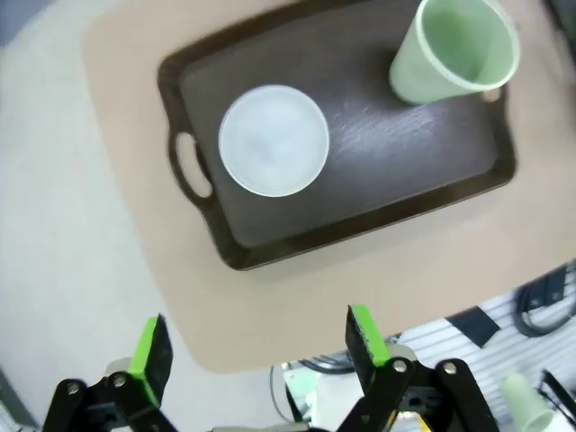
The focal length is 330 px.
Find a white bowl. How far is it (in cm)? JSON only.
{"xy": [274, 135], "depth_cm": 36.8}
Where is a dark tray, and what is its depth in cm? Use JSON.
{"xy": [405, 161], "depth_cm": 36.3}
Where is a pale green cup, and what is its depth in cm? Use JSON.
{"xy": [461, 45], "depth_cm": 24.3}
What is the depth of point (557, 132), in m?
0.326
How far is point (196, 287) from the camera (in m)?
0.439
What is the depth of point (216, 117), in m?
0.384
